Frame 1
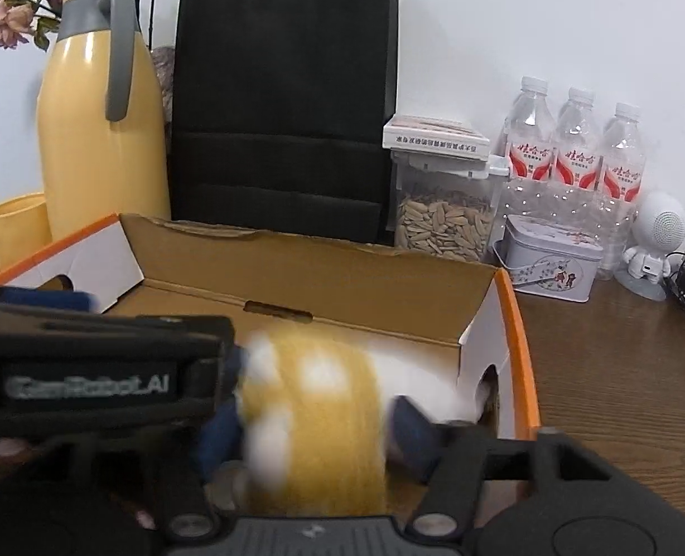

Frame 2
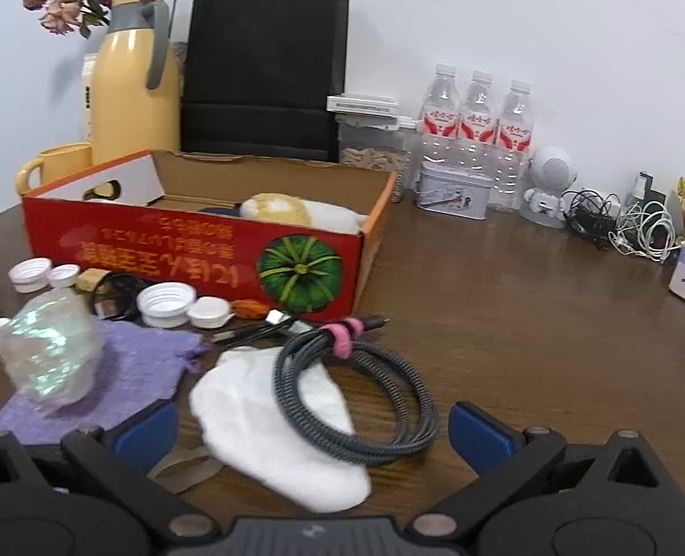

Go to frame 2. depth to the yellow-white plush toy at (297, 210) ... 34.6 centimetres
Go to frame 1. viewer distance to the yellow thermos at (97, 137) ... 31.6 centimetres
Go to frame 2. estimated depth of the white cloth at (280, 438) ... 17.4 centimetres
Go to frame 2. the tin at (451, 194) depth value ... 57.9 centimetres
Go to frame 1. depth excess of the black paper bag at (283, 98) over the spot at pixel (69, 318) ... 32.8 centimetres
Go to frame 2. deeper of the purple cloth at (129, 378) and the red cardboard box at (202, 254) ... the red cardboard box
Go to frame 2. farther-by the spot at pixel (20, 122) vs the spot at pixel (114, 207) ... 50.1 centimetres
